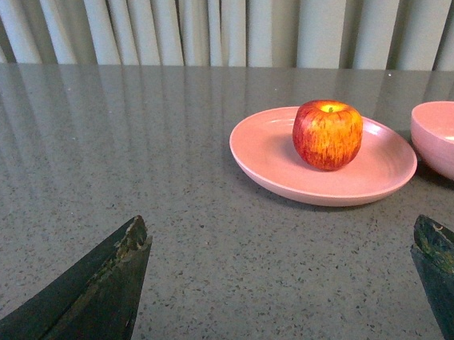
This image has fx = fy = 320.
How far away from the fingertips is the apple?
1: 21.5 centimeters
2: 38.2 centimeters
1
Distance, please: fingertips to the plate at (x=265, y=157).
1: 6.1 centimeters
2: 25.8 centimeters
3: 12.5 centimeters
4: 53.0 centimeters
2
